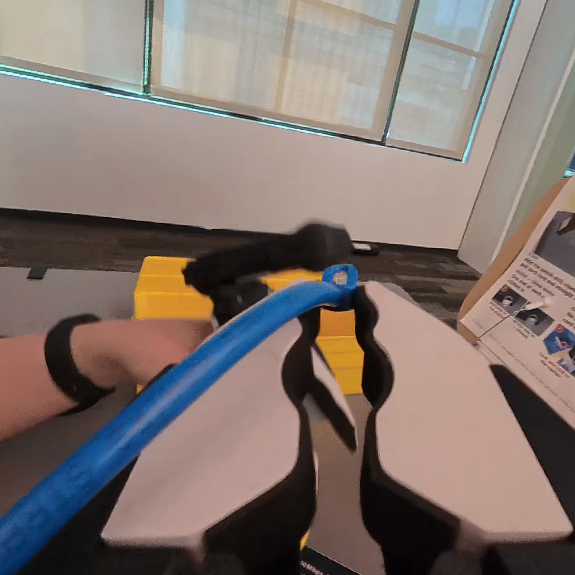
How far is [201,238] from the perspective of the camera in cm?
310.2

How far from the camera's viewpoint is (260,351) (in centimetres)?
10.0

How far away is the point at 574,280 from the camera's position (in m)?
0.438

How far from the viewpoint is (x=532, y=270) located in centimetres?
48.7

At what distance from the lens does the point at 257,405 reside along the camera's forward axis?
0.281ft

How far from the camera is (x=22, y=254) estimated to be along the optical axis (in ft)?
8.125

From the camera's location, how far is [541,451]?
0.229 feet

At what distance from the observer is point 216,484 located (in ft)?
0.234
